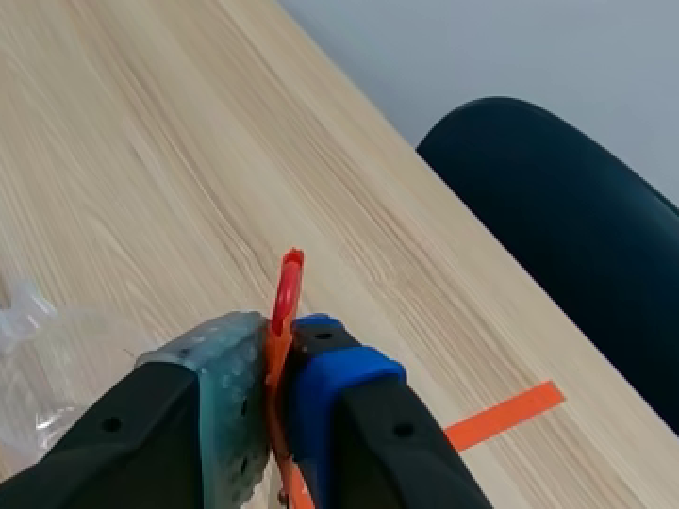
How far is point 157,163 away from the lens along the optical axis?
0.634 metres

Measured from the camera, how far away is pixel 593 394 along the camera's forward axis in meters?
0.554

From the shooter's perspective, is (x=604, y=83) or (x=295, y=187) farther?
(x=604, y=83)

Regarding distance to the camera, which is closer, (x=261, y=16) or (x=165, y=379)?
(x=165, y=379)

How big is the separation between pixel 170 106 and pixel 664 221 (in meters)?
0.445

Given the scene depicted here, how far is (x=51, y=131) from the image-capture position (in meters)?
0.634

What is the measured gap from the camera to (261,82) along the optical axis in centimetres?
75.2

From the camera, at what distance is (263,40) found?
31.78 inches

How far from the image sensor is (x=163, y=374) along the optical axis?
10.2cm

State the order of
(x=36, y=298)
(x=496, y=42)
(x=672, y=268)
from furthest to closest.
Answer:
(x=496, y=42), (x=672, y=268), (x=36, y=298)

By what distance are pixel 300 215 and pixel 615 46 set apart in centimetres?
54.5

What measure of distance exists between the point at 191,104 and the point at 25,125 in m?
0.147

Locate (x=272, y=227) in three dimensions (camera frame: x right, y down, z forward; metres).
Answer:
(-0.055, -0.021, 0.609)

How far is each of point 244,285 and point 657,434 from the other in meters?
0.330

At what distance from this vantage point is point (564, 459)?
0.506 m

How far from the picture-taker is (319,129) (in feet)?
2.351

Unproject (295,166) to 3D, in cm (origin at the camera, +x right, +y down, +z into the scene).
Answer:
(-3.9, -7.7, 66.9)
